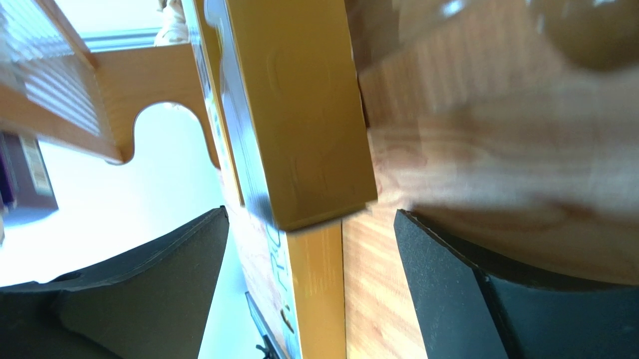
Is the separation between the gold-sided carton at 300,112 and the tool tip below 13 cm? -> yes
